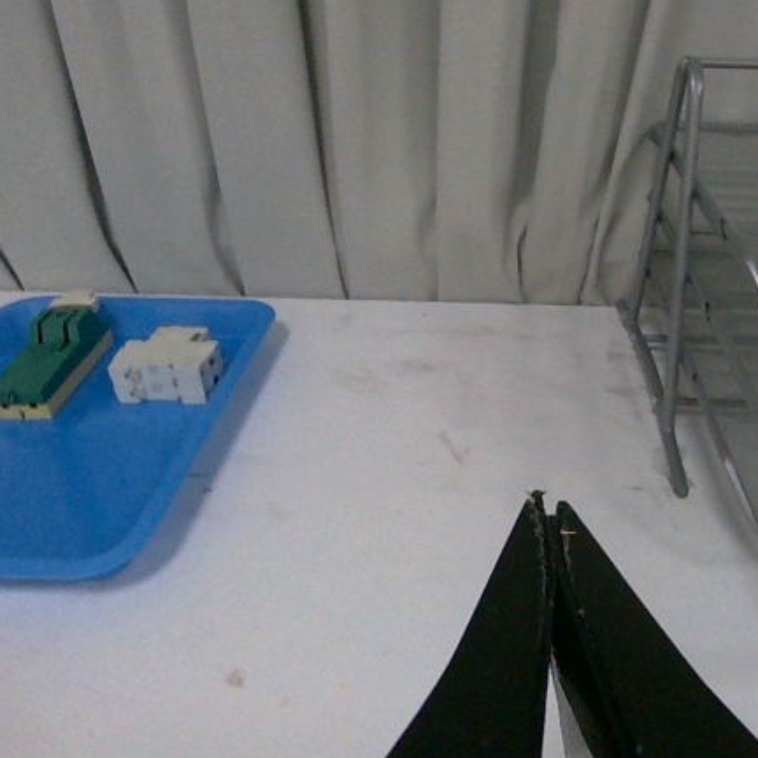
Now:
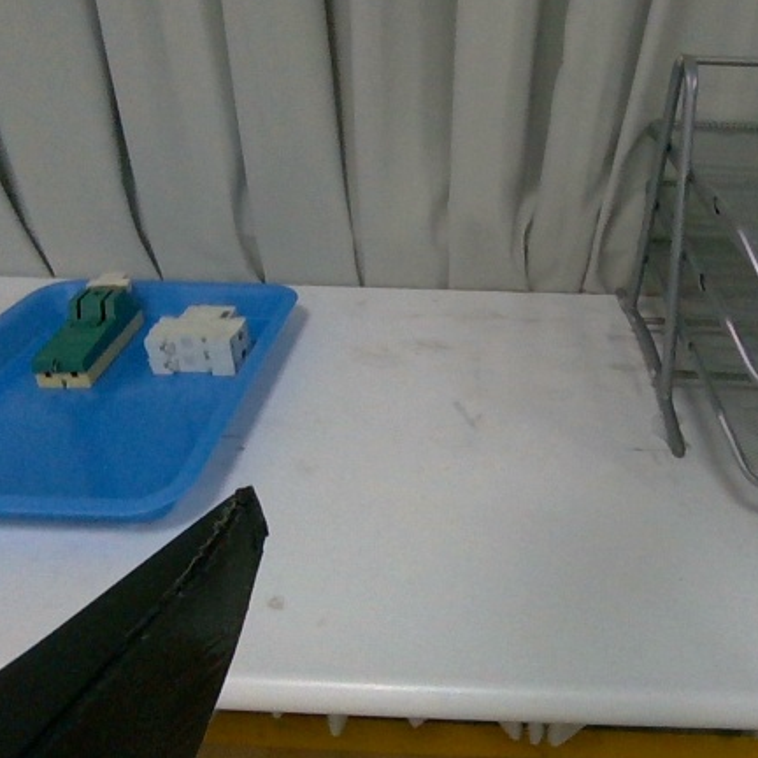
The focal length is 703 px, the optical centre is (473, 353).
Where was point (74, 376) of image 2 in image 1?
[33, 407]
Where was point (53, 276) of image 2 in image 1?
[22, 289]
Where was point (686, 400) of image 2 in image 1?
[690, 430]
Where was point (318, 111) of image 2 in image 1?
[293, 116]
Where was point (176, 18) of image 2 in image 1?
[136, 17]
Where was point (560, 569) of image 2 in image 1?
hidden
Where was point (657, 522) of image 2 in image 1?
[656, 576]
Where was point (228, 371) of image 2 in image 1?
[199, 399]
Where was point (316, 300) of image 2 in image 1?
[297, 315]
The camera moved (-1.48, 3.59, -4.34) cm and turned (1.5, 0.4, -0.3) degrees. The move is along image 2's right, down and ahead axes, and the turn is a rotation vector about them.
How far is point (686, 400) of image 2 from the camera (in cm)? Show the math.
In image 1: (690, 430)
Lens distortion: small
Without the rotation = (690, 430) rotated by (-1.5, -0.4, 0.3) degrees = (685, 450)
Shift in y = 450 - 400 = 50 px
Pixels from centre = 450 - 353 = 97 px
Depth = (focal length · move down - pixels from centre · move ahead) / shift = (703 · 3.59 - 97 · (-4.34)) / 50 = (2523.77 - (-420.98)) / 50 = 2944.75 / 50 = 58.9 cm
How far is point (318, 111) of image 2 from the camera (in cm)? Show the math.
In image 1: (293, 116)
Lens distortion: small
Without the rotation = (293, 116) rotated by (-1.5, -0.4, 0.3) degrees = (290, 135)
Shift in x = 290 - 318 = -28 px
Pixels from centre = 290 - 473 = -183 px
Depth = (focal length · move right - pixels from centre · move ahead) / shift = (703 · (-1.48) - (-183) · (-4.34)) / (-28) = (-1040.44 - 794.22) / (-28) = -1834.66 / (-28) = 65.5 cm
